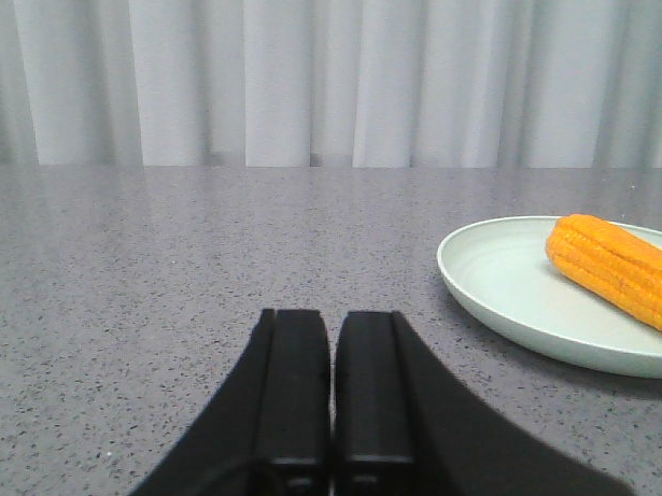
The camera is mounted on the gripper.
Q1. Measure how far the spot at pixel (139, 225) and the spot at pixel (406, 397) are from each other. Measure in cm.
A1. 44.8 cm.

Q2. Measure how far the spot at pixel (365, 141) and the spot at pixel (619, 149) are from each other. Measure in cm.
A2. 34.3 cm.

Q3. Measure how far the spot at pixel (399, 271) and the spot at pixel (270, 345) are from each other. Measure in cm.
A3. 29.8 cm.

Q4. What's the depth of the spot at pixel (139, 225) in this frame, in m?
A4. 0.491 m.

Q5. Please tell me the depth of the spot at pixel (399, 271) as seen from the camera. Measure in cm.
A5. 39.2 cm.

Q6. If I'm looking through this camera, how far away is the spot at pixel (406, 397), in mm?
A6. 88 mm.

